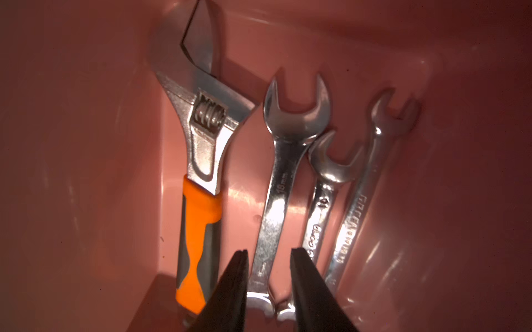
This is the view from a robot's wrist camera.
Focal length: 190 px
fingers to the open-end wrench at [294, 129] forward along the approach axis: 1.4 in
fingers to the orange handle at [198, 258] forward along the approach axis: 0.6 in
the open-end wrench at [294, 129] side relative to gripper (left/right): right
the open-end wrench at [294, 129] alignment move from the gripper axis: right 0.4 in, up 2.3 in
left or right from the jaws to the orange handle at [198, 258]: left
